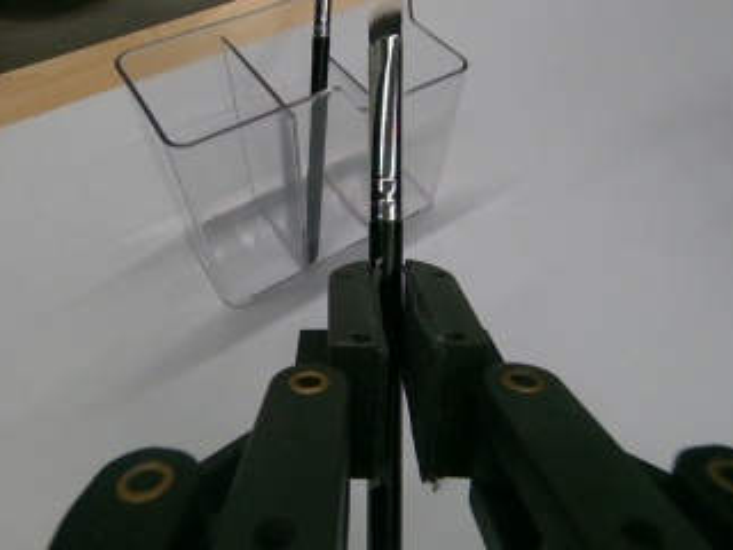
> At what distance from the camera does the spot at (x=653, y=340) appear?
A) 14.1 in
B) 21.4 in
C) 9.3 in
D) 32.3 in
C
> At what distance from the camera does the makeup brush located at (x=383, y=147) appear?
A) 3.5 in
B) 16.0 in
C) 1.6 in
D) 7.5 in
A
> At what distance from the camera does the spot at (x=186, y=120) appear?
A) 3.6 in
B) 7.7 in
B
> At what distance from the camera does the spot at (x=585, y=486) appear?
A) 2.1 in
B) 4.0 in
A
> At what distance from the camera does the spot at (x=560, y=28) appear?
A) 30.5 in
B) 15.1 in
B
> At what distance from the camera does the spot at (x=477, y=475) appear?
A) 6.0 in
B) 1.6 in
C) 3.1 in
C
